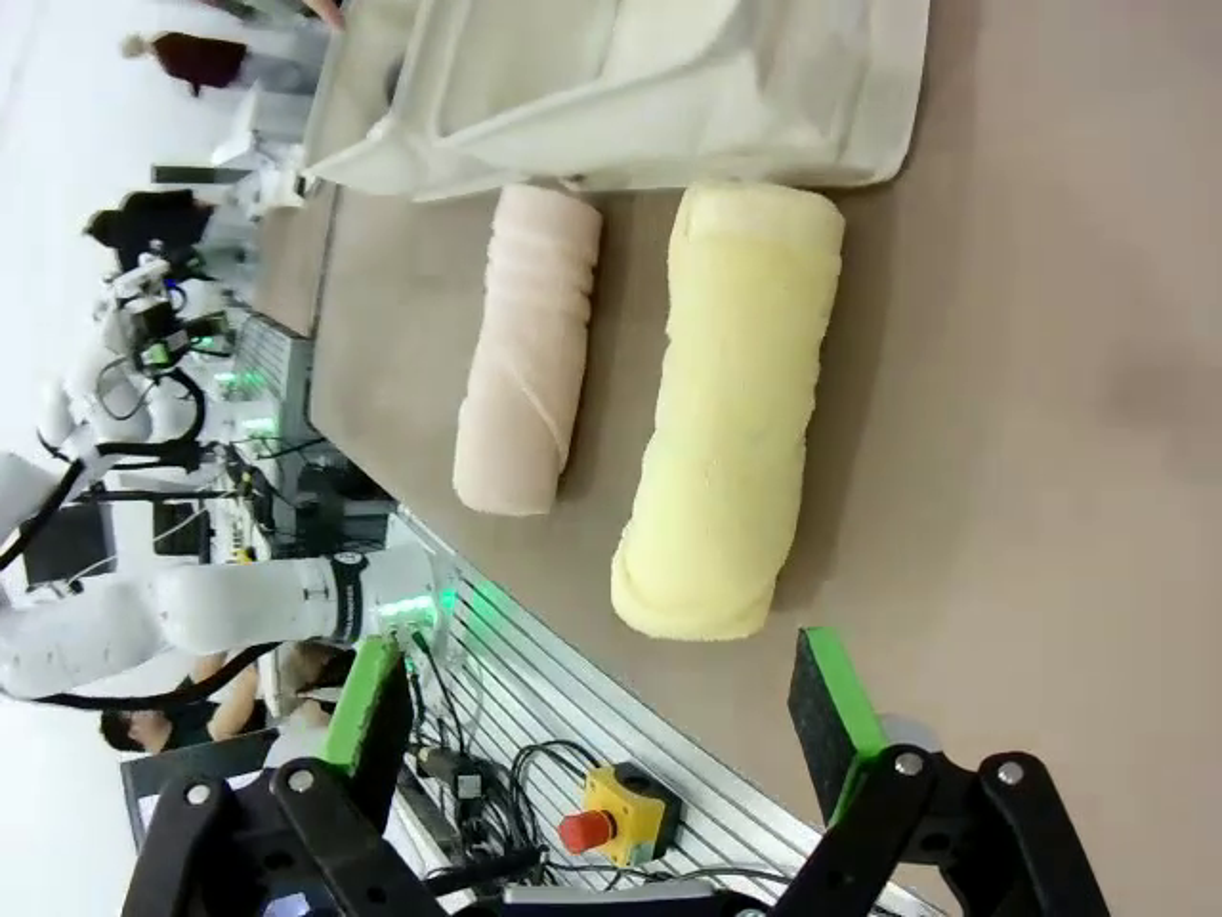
The yellow towel is approximately 7.0 centimeters in width.
Based on the photo, the length of the yellow towel is estimated at 20.6 centimeters.
